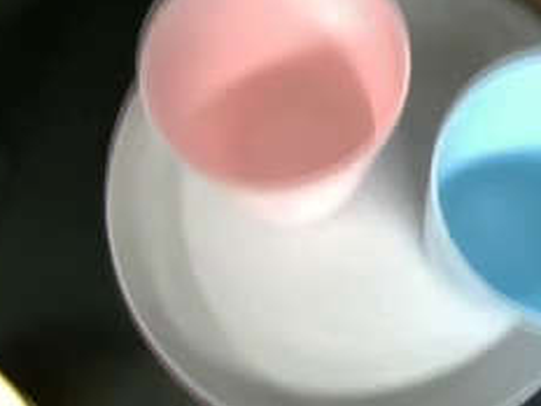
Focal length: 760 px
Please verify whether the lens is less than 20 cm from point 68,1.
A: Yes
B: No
B
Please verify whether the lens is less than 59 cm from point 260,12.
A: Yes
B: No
A
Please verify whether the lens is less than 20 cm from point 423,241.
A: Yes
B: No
B
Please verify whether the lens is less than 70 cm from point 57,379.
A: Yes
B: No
A
